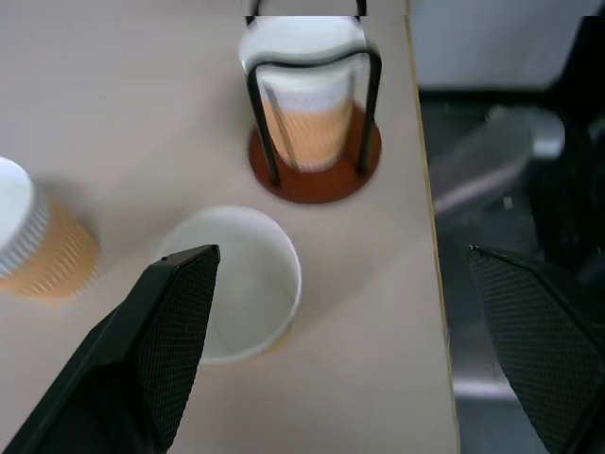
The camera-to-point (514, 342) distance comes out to 3.2 in.
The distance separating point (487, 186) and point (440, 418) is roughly 11.3 in.
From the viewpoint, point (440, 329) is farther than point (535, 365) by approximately 6.8 in.
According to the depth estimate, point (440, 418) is 9.0 in from the camera.
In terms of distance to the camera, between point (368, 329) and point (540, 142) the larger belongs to point (540, 142).
